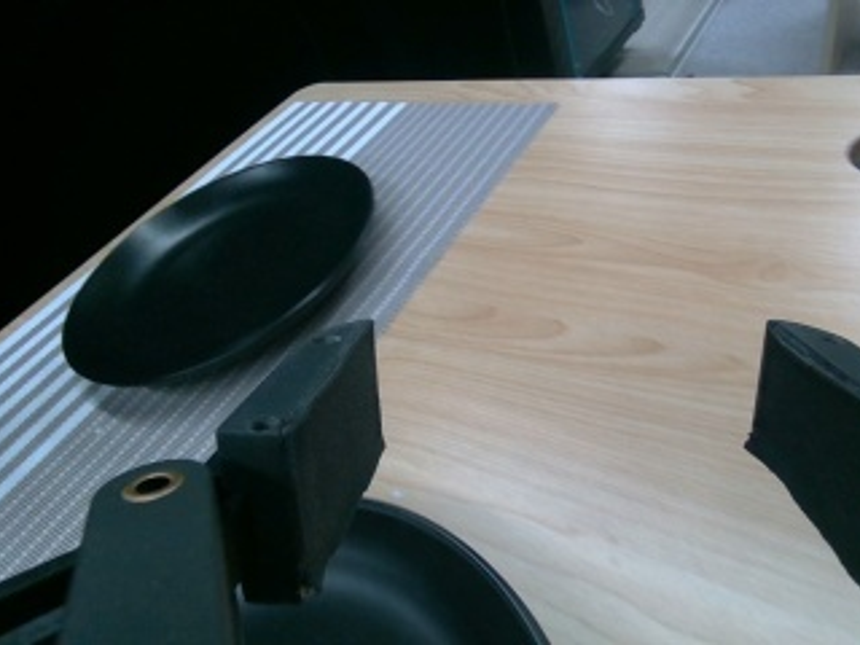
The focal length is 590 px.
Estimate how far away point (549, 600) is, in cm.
20.7
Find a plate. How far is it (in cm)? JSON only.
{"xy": [227, 267], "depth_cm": 40.6}
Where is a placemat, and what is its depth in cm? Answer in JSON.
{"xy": [52, 431], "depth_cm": 33.8}
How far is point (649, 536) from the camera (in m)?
0.213
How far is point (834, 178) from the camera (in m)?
0.315
